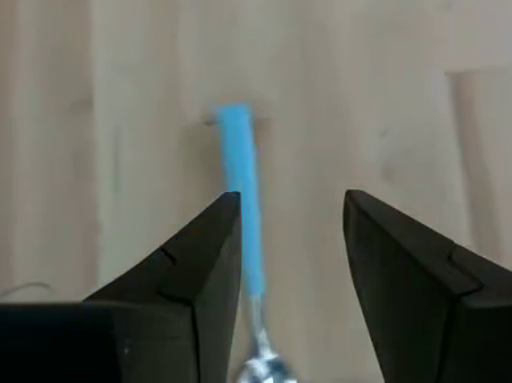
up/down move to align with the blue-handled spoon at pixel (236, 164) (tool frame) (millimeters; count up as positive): -32
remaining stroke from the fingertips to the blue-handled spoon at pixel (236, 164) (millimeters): 107
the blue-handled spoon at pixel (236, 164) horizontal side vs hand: left
